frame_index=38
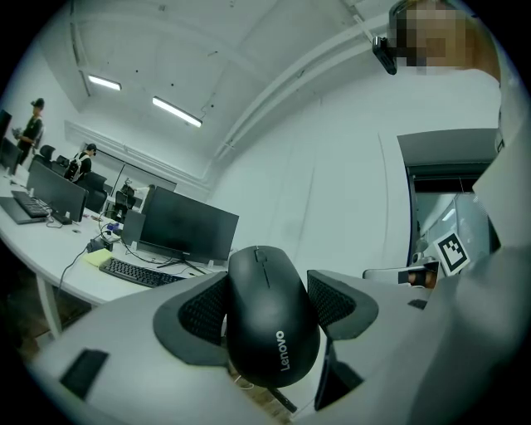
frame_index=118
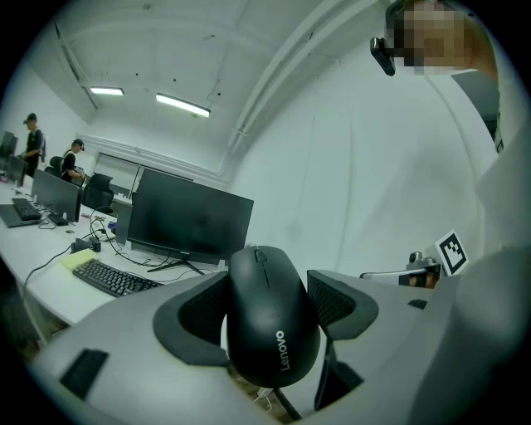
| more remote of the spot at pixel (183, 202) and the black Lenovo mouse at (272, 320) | spot at pixel (183, 202) |
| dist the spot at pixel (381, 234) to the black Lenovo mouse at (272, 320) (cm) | 47.8 |
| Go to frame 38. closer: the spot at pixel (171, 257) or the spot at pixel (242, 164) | spot at pixel (171, 257) |
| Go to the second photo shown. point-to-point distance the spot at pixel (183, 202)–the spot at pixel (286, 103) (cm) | 203.0 |
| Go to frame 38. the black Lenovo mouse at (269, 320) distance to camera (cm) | 6.0 |
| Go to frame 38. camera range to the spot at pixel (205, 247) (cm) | 79.4 |
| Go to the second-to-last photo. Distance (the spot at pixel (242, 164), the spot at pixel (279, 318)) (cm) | 255.3 |
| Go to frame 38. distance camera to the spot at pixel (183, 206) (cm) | 70.7 |
